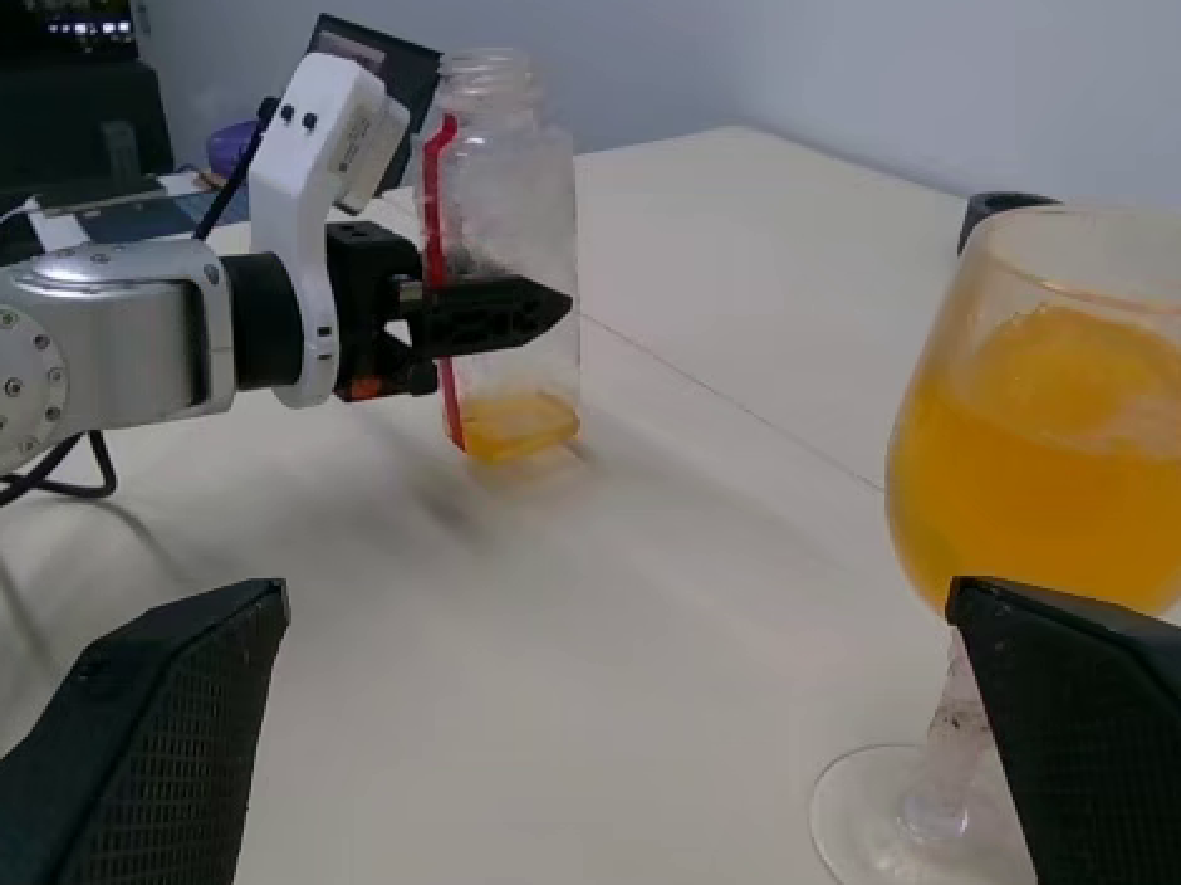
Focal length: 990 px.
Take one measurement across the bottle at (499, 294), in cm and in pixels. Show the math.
Real size ≈ 16.2 cm
Endpoints: (491, 48), (505, 458)
Apparent size = √((505 − 491)² + (458 − 48)²) = 410 px
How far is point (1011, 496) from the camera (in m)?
0.174
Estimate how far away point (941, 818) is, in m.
0.275
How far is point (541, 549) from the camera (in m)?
0.380
